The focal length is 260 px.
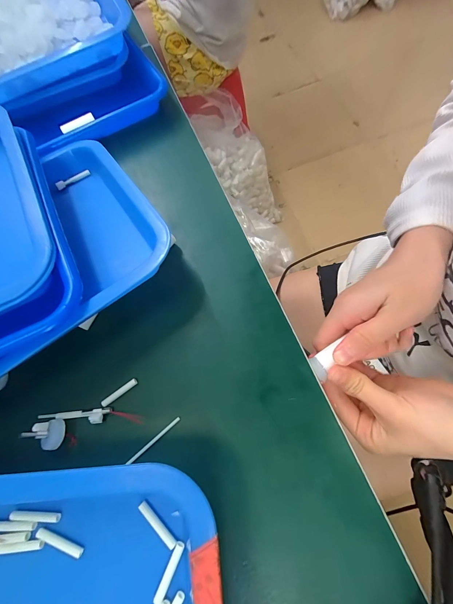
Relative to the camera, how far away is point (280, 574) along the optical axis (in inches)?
6.62

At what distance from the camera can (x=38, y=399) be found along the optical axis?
22.2 centimetres

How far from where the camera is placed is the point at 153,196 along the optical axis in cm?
28.7

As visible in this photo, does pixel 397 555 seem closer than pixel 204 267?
Yes

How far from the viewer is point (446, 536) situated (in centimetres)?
16.1

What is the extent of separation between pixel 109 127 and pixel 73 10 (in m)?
0.18

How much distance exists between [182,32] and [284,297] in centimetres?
80.7

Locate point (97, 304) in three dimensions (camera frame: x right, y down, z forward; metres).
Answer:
(-0.091, 0.002, 0.187)

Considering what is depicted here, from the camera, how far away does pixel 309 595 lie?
0.16m

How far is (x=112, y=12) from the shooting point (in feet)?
1.08

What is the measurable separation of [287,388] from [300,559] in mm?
105

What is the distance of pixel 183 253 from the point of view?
0.26 metres

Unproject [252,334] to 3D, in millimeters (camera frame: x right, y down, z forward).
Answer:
(22, 28, 221)

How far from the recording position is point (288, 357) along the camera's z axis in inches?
8.40

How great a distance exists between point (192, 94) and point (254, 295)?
913 millimetres

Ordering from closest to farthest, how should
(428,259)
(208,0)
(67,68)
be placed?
(428,259), (67,68), (208,0)

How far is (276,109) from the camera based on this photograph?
1460mm

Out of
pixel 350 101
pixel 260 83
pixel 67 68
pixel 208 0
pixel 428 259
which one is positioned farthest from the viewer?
pixel 350 101

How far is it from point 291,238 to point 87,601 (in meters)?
1.12

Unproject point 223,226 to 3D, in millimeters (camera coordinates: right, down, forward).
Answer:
(-3, -77, 271)

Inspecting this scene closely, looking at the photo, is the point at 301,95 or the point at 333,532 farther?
the point at 301,95

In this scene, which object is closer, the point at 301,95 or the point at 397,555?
the point at 397,555

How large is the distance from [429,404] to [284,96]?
1.75 metres
